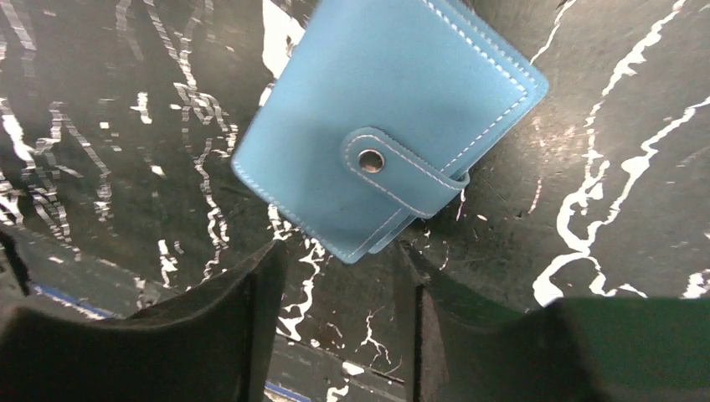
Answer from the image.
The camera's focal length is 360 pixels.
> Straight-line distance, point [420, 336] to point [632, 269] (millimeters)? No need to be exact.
121 mm
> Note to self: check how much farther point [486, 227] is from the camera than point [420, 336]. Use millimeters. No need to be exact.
75 mm
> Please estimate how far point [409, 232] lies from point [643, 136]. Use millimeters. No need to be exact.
96 mm
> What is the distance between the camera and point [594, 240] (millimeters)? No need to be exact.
149 mm
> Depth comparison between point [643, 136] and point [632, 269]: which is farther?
Point [632, 269]
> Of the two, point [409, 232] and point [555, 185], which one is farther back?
Point [409, 232]
